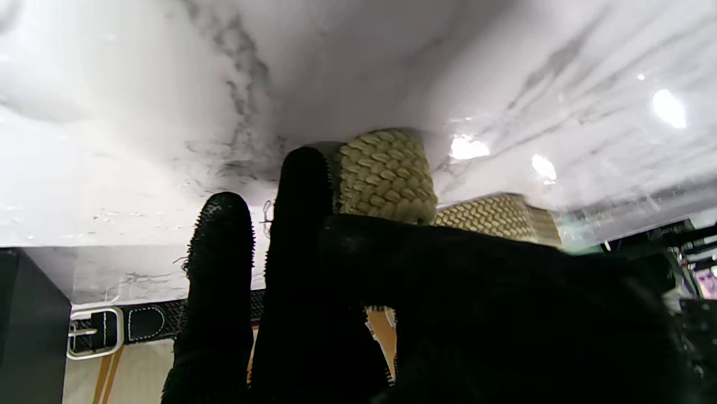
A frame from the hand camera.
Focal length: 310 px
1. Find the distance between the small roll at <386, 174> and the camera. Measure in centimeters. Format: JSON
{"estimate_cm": 9.8}
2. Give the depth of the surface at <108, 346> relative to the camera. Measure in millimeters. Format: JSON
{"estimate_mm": 273}
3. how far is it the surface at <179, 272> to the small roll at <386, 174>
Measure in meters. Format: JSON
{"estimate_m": 0.193}
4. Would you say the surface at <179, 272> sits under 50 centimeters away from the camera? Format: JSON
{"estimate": true}
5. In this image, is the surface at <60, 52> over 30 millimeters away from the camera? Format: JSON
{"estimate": true}
